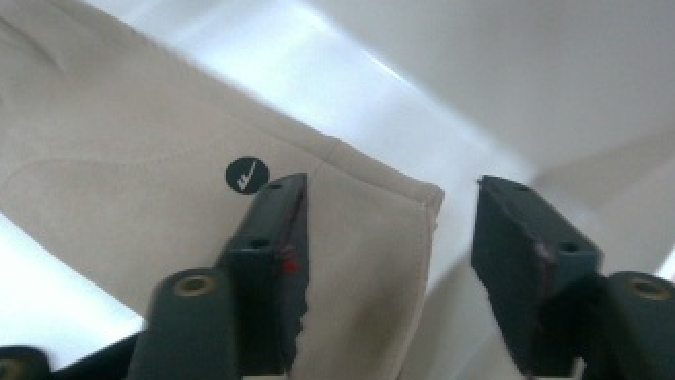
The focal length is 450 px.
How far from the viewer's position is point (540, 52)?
0.487ft

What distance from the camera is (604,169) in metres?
0.16

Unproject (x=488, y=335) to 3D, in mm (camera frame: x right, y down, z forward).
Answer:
(55, 53, 159)

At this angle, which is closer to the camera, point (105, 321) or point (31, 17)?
point (105, 321)

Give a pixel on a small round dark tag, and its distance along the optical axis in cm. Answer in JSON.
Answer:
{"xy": [245, 173], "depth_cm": 17.5}

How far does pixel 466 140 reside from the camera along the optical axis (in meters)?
0.19

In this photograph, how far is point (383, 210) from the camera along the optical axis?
17.4 centimetres

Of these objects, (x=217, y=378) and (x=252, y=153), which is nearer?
(x=217, y=378)

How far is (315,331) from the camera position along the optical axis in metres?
0.16

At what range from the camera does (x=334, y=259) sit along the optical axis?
0.17 meters

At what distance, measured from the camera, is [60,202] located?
6.80 inches

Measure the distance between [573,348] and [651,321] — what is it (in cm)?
1.9

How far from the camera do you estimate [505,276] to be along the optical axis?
8.7cm

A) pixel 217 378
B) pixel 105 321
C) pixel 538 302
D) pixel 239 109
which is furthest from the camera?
pixel 239 109

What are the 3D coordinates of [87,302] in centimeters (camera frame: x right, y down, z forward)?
(-9.2, 4.2, 16.6)

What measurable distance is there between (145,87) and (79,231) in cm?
6.5

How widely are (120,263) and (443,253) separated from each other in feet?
0.40
